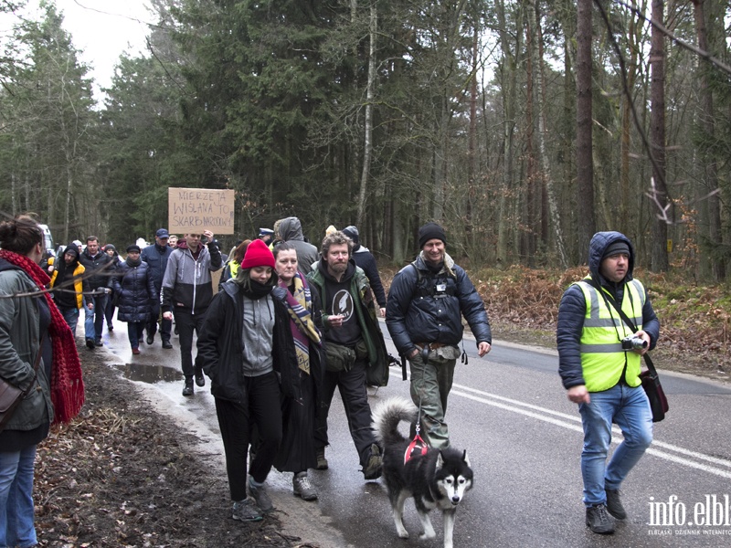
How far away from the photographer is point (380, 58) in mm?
27680

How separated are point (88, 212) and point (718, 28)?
36.3 meters

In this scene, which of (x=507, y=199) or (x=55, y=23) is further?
(x=507, y=199)

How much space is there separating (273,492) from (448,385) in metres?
1.71

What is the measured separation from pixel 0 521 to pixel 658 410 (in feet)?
14.2

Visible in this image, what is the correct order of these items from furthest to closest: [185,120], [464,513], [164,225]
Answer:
[164,225]
[185,120]
[464,513]

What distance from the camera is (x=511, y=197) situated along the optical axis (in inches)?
1011

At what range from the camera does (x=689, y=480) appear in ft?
17.7

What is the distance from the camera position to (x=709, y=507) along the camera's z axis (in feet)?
16.0

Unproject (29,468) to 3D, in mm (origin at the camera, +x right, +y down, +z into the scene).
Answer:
(-2124, 1229, 4261)

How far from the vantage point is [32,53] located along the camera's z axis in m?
6.42

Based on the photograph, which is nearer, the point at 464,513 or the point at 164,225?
the point at 464,513

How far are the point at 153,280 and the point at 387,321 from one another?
8092 millimetres

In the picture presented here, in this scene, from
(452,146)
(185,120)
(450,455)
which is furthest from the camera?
(185,120)

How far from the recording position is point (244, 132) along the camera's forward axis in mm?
28183

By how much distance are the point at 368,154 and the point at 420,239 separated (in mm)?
21578

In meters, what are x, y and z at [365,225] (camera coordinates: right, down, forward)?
(-0.02, -2.45, 33.29)

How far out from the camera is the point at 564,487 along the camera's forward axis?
17.6 ft

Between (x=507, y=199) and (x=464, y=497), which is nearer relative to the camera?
(x=464, y=497)

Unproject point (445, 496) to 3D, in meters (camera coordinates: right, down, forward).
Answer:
(0.50, 1.38, 4.12)

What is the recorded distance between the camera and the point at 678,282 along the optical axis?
16822 millimetres

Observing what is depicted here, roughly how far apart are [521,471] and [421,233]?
88.4 inches

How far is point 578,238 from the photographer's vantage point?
17.7m
